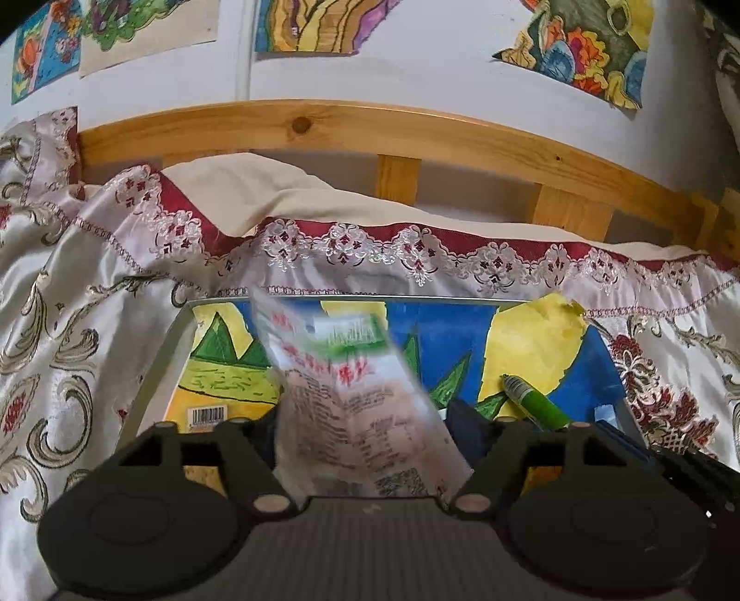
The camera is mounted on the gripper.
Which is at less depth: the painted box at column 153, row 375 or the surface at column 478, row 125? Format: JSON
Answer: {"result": "painted box at column 153, row 375"}
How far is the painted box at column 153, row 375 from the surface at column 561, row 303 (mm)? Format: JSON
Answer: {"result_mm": 342}
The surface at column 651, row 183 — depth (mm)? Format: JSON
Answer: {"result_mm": 315}
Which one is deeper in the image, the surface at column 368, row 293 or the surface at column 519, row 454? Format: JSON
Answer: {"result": "surface at column 368, row 293"}
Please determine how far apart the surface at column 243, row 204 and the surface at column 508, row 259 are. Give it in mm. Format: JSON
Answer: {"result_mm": 246}
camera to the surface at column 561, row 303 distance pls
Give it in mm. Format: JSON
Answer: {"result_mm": 273}
